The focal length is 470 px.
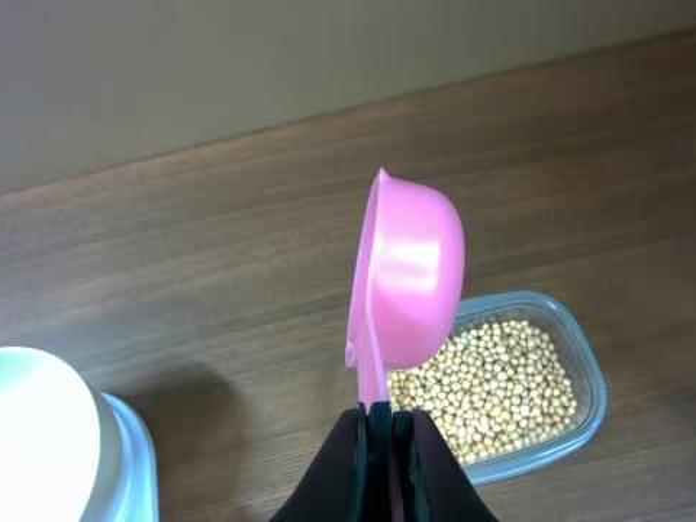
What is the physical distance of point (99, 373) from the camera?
440mm

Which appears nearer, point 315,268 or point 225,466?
point 225,466

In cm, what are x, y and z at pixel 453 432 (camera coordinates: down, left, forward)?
(12.4, -7.6, 33.4)

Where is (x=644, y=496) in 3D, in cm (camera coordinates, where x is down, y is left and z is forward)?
(18.0, -22.6, 33.9)

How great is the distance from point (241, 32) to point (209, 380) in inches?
12.51

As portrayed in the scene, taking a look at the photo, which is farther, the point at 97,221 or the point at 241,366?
the point at 97,221

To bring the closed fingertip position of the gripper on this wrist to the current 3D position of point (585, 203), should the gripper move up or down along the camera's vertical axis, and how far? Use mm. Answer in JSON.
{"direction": "up", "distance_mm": 93}

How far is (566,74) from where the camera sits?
1.756ft

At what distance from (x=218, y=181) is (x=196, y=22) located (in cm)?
15.8

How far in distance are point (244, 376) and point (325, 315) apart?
0.088 m

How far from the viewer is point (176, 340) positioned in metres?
0.445

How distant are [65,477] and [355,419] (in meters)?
0.365

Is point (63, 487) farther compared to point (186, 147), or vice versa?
point (186, 147)

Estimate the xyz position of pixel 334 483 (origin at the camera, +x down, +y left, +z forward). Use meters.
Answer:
(0.030, 0.002, 0.064)

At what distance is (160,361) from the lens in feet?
1.435

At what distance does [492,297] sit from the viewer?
354 millimetres

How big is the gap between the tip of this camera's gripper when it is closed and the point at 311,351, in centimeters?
33.5

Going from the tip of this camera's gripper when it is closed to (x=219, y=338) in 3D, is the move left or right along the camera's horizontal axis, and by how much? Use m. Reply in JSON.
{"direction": "left", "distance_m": 0.124}

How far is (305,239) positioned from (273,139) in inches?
5.47

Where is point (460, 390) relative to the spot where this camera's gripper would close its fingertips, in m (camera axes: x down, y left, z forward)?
(0.062, -0.076, 0.249)

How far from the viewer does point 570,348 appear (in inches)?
13.19

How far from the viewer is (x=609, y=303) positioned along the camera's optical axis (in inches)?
16.04

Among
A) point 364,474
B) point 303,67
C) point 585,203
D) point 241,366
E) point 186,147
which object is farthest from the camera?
point 186,147

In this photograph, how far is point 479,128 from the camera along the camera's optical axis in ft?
1.687

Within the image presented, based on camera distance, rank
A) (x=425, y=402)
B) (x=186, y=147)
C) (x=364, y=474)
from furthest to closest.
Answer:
(x=186, y=147)
(x=425, y=402)
(x=364, y=474)

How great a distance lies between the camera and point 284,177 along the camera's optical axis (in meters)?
0.514

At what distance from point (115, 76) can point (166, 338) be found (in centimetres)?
25.0
